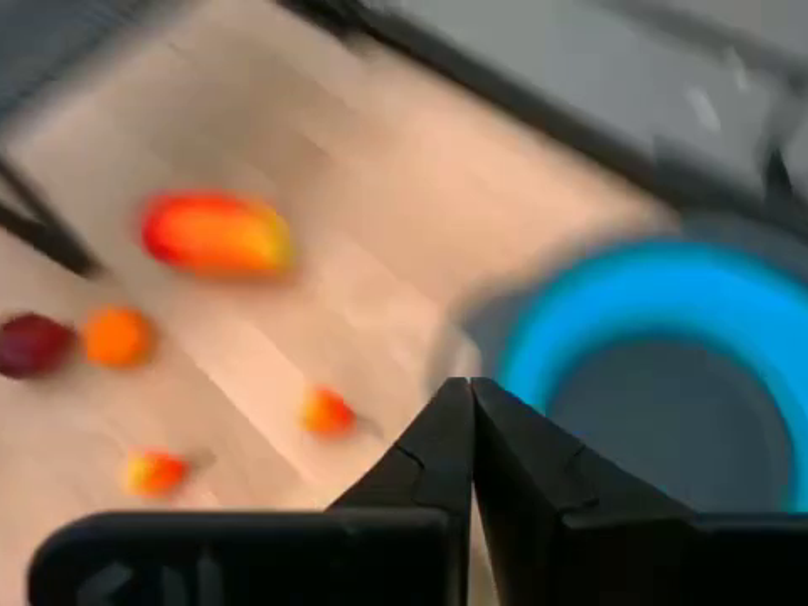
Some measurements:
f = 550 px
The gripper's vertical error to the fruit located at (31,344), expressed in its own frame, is 10.0cm down.
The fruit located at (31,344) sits 38.0cm from the gripper's fingertips.
